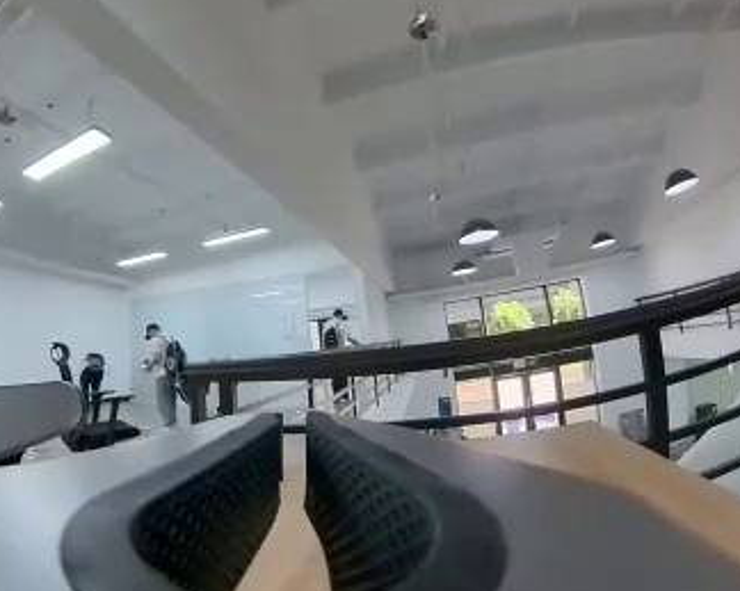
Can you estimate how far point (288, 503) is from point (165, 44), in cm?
160.3 cm
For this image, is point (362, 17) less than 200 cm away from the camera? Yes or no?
no
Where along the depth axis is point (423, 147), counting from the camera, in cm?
453.6 cm
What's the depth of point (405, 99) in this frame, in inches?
143.6 in
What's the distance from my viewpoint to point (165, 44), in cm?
99.4 cm
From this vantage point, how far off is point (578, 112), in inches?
160.9 in
